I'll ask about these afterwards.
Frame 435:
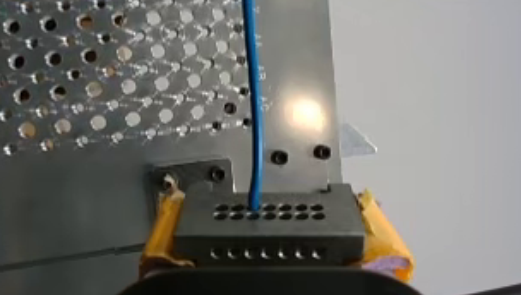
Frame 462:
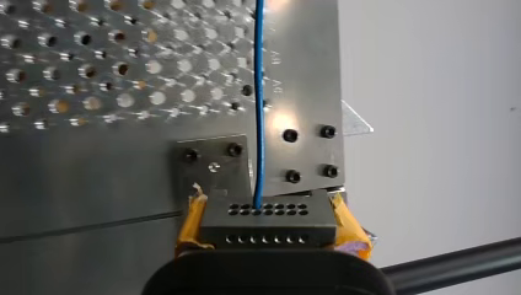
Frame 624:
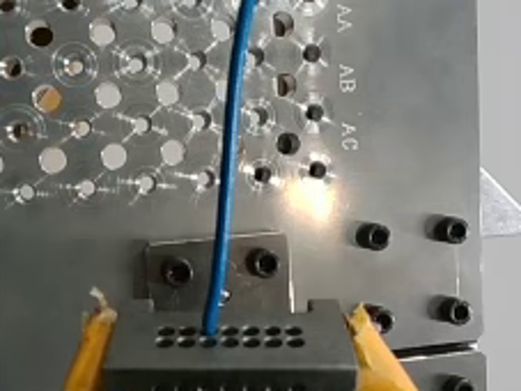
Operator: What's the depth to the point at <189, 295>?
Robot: Approx. 231 mm.
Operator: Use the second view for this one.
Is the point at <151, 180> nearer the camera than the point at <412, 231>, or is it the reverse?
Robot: The point at <151, 180>.
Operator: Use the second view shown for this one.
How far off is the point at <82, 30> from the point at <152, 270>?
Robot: Approx. 163 mm.
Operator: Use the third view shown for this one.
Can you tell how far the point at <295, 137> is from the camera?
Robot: Approx. 244 mm.
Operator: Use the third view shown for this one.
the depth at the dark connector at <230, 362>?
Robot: Approx. 101 mm.
